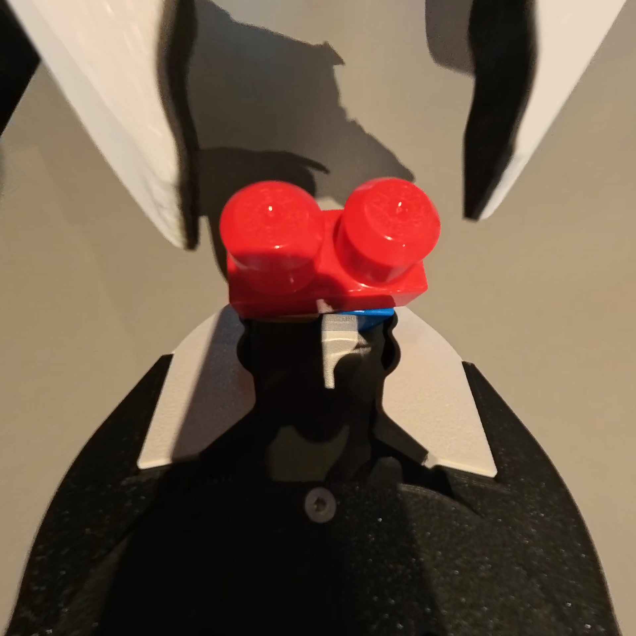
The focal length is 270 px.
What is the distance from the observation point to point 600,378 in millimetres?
150

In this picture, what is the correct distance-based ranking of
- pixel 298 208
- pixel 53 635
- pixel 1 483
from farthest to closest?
pixel 1 483 → pixel 298 208 → pixel 53 635

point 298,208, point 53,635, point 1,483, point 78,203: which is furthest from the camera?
point 78,203

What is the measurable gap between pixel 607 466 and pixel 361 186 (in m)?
0.192

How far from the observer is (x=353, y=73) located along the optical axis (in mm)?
191

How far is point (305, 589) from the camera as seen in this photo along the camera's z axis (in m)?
0.039

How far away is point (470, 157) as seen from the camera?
71mm

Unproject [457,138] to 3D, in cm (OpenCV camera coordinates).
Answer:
(9.7, -12.4, 18.4)

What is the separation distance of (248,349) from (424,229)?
7.6cm

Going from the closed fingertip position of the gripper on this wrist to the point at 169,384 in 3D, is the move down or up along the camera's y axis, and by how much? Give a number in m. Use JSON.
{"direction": "down", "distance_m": 0.030}

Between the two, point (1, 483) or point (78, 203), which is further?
point (78, 203)

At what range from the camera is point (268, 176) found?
0.166 meters

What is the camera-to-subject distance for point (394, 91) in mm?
190

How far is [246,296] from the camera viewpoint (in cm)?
8.1

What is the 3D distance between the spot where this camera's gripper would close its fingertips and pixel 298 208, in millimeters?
78

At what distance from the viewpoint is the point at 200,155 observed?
0.549 feet

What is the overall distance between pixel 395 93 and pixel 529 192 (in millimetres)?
115

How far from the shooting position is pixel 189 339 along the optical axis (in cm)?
9.4

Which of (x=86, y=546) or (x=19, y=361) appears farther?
(x=19, y=361)

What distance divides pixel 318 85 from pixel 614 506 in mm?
302

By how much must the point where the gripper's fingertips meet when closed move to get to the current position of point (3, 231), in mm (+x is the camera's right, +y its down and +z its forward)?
(-173, -37, 4)

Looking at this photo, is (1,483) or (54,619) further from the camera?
(1,483)

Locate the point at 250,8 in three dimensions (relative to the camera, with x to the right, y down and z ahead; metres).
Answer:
(-0.050, -0.230, 0.199)

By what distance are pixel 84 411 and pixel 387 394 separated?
5.71 inches

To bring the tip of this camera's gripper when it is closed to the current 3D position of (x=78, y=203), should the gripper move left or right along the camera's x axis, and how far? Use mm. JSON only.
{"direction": "left", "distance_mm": 137}

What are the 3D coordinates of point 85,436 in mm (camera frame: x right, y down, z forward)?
(-110, 56, 127)

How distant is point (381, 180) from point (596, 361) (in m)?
0.175
